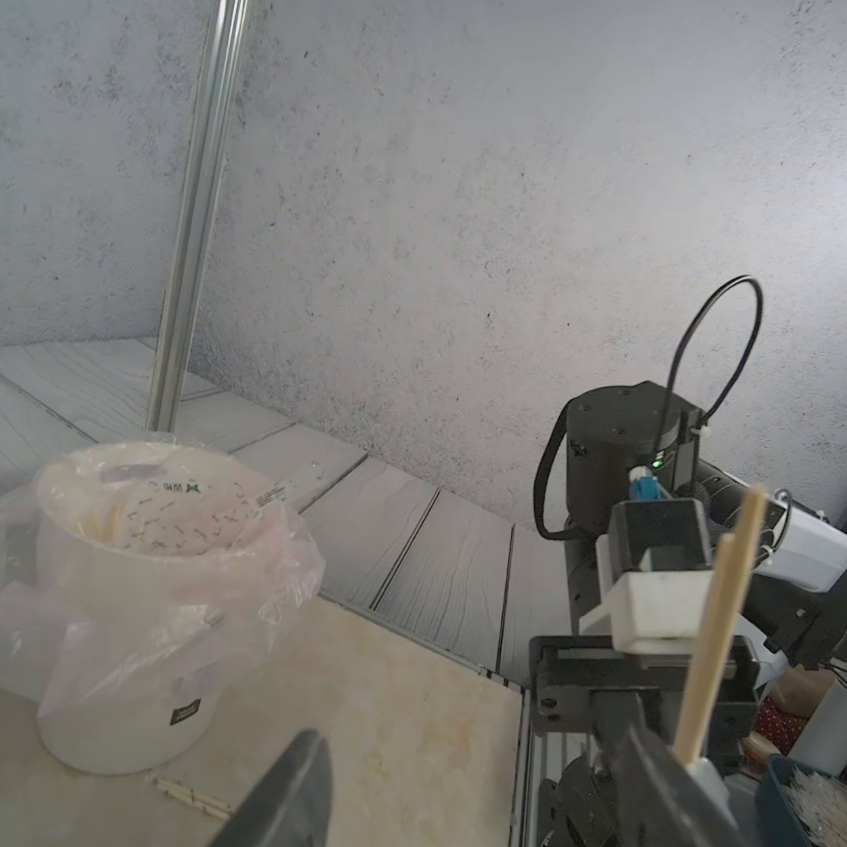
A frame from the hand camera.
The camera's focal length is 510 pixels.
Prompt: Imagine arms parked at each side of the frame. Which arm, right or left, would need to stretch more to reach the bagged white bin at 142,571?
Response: Right

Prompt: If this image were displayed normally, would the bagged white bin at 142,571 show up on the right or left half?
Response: Left

